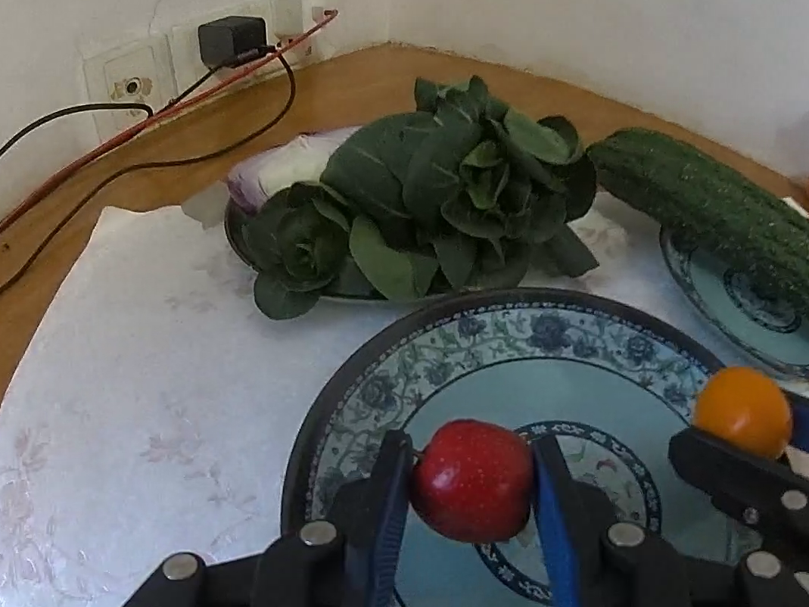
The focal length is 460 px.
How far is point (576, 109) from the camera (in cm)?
42.7
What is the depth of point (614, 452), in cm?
15.8
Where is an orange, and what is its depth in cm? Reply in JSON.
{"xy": [743, 406], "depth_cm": 12.0}
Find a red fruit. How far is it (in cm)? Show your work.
Pixel: (470, 484)
Endpoints: (411, 474), (531, 489)
Apparent size = sqrt((531 - 411)^2 + (489 - 474)^2) = 121 px
Physical size ≈ 2.8 cm
Depth = focal length * physical size / apparent size = 460 * 2.8 / 121 = 10.6 cm
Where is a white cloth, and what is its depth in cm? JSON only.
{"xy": [154, 406], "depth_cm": 15.3}
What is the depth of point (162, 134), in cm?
33.3
